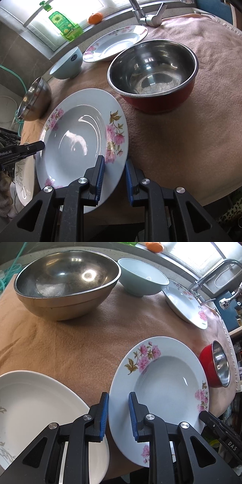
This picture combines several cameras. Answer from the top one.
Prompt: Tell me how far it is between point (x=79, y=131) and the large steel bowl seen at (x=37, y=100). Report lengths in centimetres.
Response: About 16.9 centimetres

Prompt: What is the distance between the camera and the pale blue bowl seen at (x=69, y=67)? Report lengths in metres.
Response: About 0.242 metres

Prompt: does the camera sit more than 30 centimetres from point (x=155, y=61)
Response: No

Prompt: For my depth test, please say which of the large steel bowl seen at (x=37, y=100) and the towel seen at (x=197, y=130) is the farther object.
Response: The large steel bowl

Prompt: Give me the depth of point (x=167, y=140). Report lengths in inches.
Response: About 4.9 inches

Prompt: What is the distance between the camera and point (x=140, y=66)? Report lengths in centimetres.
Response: About 15.9 centimetres

